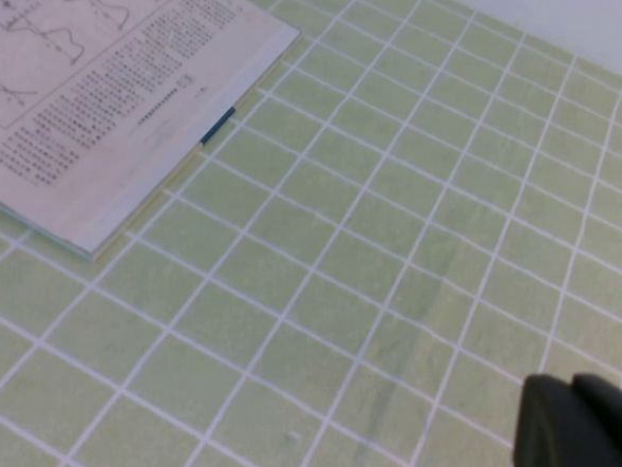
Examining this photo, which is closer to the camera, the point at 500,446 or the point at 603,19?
the point at 500,446

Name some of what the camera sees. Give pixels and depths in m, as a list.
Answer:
- book (101, 100): 0.401 m

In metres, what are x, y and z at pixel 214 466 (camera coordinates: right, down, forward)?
(-0.045, 0.108, 0.297)

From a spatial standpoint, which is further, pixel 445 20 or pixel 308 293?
pixel 445 20

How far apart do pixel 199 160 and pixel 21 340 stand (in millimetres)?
152

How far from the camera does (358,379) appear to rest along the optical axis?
33.8 cm

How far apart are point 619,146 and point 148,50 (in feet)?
1.18

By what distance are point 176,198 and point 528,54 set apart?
34.1cm

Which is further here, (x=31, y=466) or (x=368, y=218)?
(x=368, y=218)

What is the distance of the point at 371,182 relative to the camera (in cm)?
42.6

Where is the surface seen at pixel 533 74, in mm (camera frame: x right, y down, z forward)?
(184, -131, 537)

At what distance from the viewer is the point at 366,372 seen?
0.34 meters

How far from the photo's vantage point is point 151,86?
42.2 cm

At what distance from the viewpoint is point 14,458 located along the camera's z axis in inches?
11.04

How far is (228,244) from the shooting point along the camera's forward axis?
372mm

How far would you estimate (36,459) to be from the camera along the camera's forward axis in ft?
0.93

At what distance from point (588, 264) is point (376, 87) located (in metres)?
0.20

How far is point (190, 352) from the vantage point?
1.074 feet
